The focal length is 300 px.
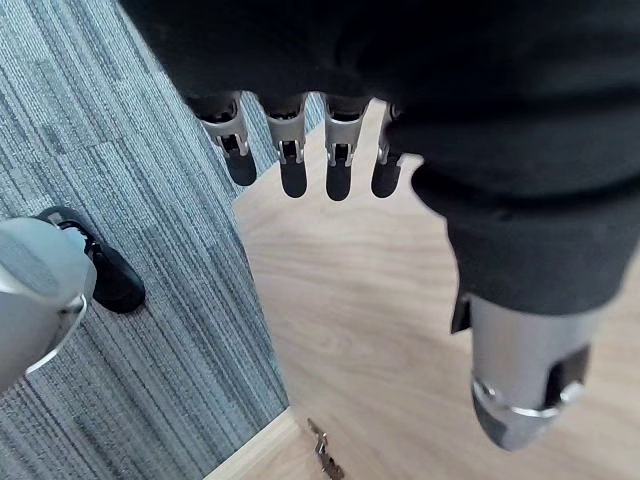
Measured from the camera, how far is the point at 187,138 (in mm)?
559

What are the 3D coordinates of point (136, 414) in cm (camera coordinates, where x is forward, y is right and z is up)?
(48.9, -30.9, -26.8)

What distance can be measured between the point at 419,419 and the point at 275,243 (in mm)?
254

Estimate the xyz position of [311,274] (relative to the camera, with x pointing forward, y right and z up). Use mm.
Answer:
(331, -18, -28)

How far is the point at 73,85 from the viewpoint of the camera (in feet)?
1.57

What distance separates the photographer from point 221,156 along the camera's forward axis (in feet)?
1.93

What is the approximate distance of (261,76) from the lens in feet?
0.22

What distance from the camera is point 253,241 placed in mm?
480

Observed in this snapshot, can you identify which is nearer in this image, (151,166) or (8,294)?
(8,294)

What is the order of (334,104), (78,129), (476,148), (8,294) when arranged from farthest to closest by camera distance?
(78,129)
(8,294)
(334,104)
(476,148)

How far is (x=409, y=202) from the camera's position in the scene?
0.615 feet

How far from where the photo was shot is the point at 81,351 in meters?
0.46

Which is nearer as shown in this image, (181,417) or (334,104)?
(334,104)

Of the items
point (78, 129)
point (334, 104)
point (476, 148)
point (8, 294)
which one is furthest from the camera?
point (78, 129)

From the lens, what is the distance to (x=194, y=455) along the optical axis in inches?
20.84

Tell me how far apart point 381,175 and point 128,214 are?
502 millimetres

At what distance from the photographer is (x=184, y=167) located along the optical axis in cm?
55.3

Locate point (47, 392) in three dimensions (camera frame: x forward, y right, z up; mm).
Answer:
(434, -406, -209)

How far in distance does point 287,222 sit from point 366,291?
139 mm

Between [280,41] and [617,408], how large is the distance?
0.600 ft

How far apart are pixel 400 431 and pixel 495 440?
229mm

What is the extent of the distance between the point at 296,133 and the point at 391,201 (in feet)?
0.29

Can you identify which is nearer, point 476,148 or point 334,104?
point 476,148
